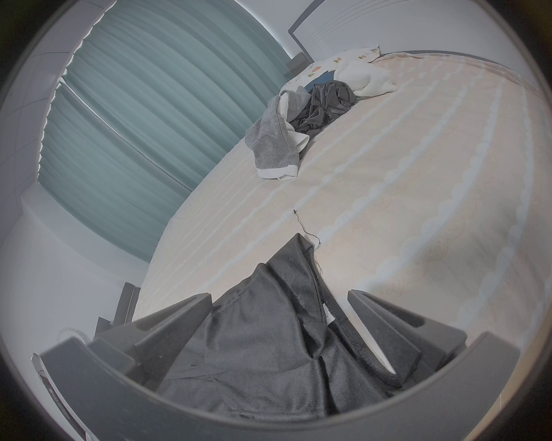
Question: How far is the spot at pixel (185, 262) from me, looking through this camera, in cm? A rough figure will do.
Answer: Approx. 43 centimetres

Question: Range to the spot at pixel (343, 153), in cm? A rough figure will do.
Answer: Approx. 24 centimetres

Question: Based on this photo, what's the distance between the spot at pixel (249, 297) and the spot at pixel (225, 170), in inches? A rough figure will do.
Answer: Approx. 28 inches

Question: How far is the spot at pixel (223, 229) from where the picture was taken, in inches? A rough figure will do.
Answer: Approx. 14 inches

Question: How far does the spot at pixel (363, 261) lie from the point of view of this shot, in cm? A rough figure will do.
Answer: Approx. 13 centimetres

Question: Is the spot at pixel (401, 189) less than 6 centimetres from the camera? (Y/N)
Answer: N

